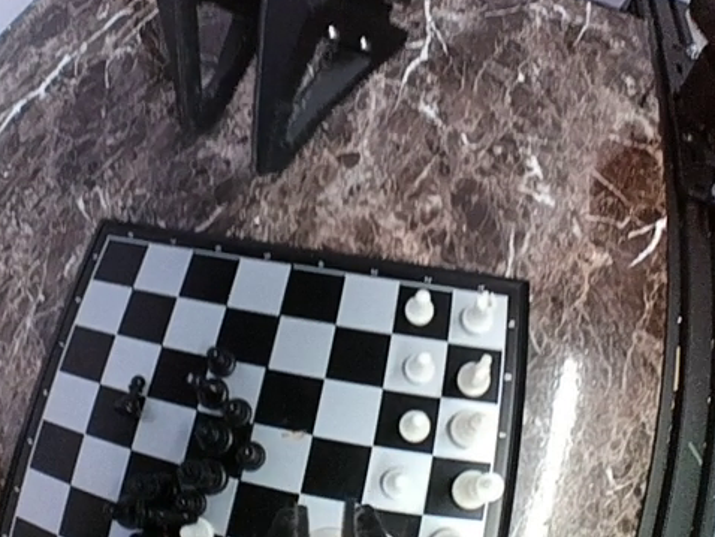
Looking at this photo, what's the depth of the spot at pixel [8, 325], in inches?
11.8

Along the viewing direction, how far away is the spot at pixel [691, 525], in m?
0.240

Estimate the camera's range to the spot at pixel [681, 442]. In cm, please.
26.4

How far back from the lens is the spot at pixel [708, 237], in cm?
32.8

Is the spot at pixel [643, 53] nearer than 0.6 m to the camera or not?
yes

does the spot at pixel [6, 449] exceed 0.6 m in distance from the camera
no

